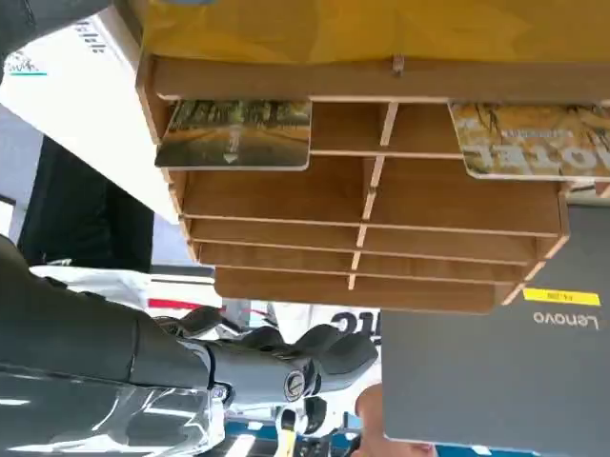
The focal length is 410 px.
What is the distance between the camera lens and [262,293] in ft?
0.960

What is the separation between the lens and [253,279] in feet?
0.961

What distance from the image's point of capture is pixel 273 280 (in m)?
0.293

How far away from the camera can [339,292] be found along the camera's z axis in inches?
11.51

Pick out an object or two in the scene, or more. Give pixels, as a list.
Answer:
- tray (369, 228)
